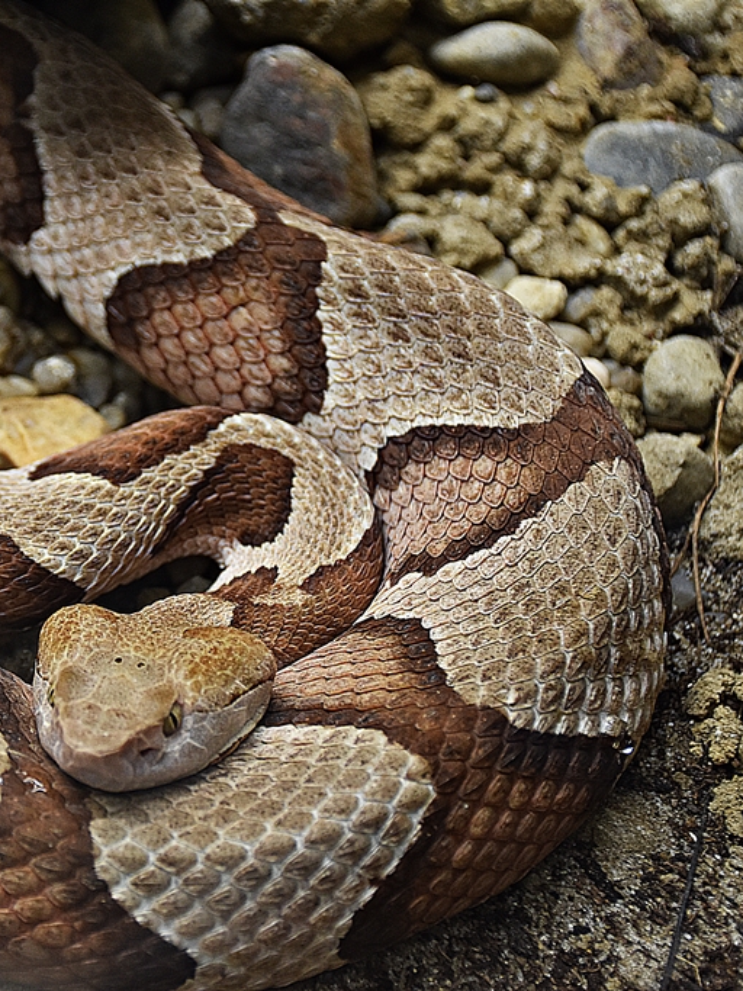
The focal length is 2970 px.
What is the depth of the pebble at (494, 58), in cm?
64.6
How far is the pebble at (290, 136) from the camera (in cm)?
54.2
